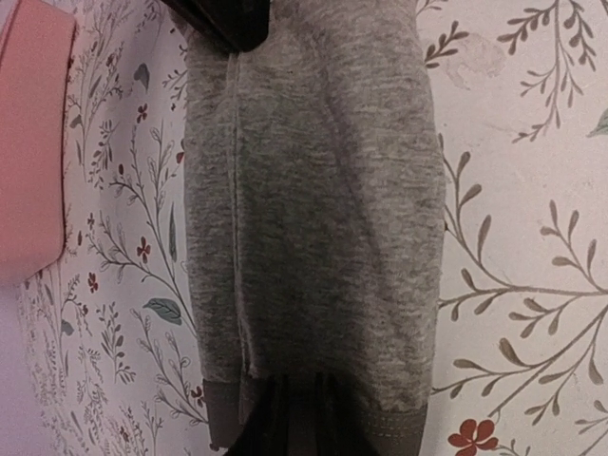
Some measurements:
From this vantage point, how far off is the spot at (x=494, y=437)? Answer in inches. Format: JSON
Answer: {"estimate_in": 3.3}
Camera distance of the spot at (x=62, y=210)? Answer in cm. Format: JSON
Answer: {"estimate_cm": 22.9}
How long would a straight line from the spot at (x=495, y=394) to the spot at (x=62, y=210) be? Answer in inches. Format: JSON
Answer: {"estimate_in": 12.5}
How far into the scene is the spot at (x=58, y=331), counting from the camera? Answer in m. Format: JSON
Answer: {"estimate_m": 0.254}
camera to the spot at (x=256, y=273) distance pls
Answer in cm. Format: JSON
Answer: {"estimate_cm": 11.6}
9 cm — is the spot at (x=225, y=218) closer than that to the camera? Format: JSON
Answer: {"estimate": false}
